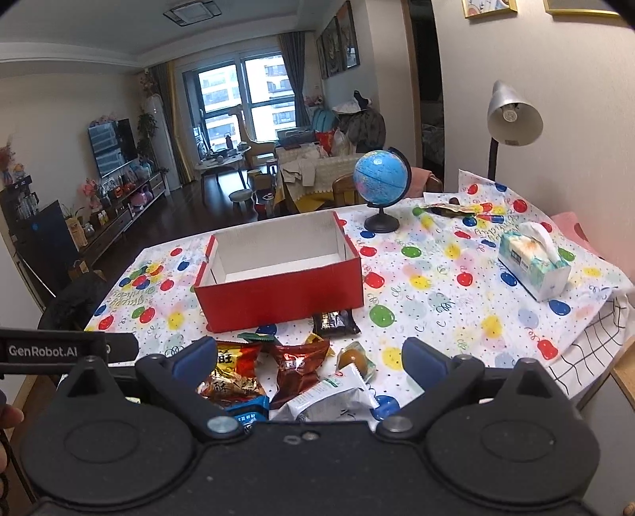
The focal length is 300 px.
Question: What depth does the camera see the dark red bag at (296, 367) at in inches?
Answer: 13.8 inches

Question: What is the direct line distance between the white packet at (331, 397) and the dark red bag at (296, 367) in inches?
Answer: 2.4 inches

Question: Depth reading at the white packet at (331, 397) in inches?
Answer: 12.4 inches

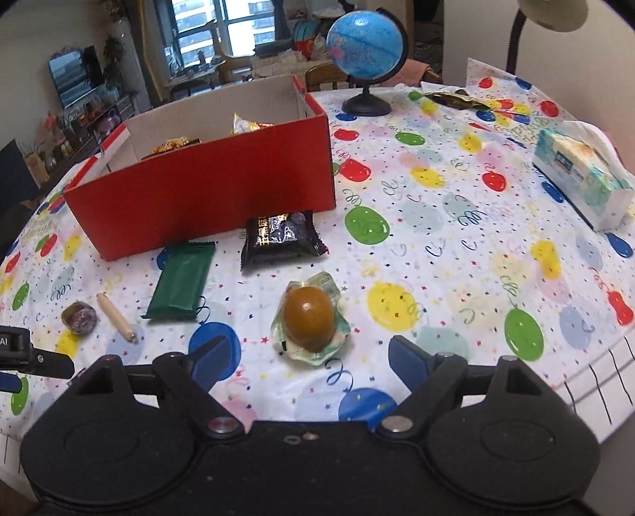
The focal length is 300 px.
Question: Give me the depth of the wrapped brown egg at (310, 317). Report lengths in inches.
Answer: 7.4 inches

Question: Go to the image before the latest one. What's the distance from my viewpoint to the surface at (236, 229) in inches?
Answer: 24.3 inches

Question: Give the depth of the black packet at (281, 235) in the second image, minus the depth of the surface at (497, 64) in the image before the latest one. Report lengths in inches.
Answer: -17.9 inches

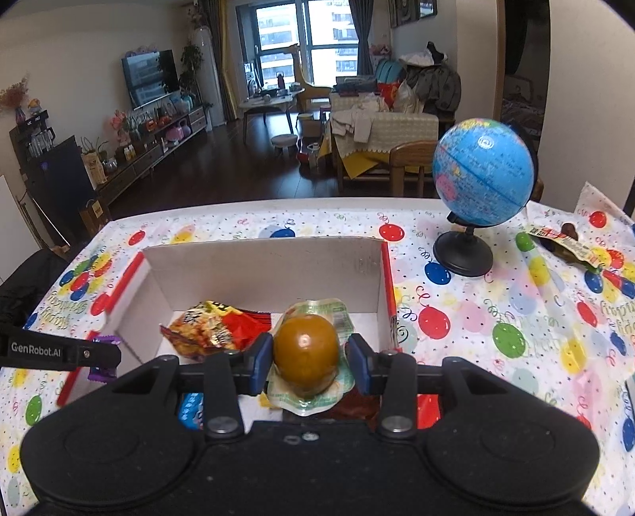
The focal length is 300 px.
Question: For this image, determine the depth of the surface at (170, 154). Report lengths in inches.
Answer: 127.6 inches

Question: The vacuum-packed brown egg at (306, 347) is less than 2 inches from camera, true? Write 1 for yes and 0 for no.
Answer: 0

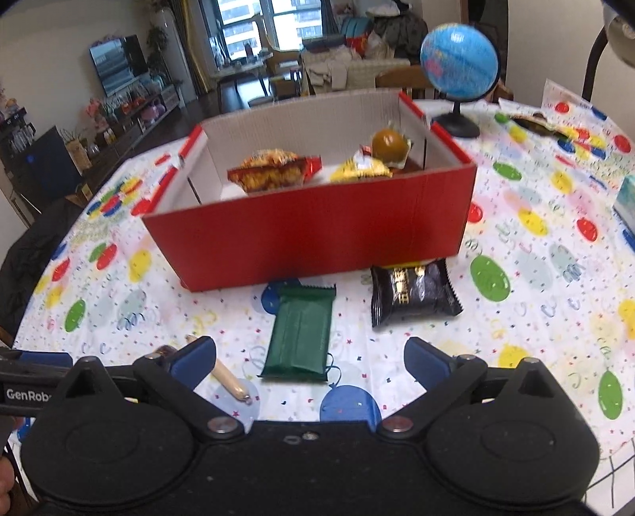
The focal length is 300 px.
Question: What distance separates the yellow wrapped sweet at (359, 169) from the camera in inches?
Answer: 10.6 inches

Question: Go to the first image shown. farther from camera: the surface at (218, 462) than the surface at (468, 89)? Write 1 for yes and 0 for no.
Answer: 0

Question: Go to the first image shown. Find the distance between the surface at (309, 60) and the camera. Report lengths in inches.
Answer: 154.1 inches

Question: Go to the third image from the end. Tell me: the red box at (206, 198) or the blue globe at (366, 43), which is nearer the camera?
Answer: the red box

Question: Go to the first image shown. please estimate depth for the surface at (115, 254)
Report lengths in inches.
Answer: 103.4 inches

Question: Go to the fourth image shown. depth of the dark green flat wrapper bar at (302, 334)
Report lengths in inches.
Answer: 9.0 inches

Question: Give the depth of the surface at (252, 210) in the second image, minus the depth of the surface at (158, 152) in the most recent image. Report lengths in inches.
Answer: -12.3 inches

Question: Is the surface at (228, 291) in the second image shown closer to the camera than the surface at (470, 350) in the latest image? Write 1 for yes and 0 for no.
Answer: 0

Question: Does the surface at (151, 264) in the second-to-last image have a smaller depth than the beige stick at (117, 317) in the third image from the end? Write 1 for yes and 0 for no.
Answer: 0

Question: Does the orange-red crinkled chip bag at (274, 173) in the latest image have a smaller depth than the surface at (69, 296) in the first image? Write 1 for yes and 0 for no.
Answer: 1

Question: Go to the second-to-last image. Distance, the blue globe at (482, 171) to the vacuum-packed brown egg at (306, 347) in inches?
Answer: 10.5 inches

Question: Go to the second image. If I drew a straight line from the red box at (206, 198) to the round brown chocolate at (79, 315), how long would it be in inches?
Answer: 6.6 inches

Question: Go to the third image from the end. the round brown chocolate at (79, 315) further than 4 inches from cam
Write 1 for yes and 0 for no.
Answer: 1

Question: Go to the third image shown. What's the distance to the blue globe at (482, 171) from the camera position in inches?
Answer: 10.3 inches

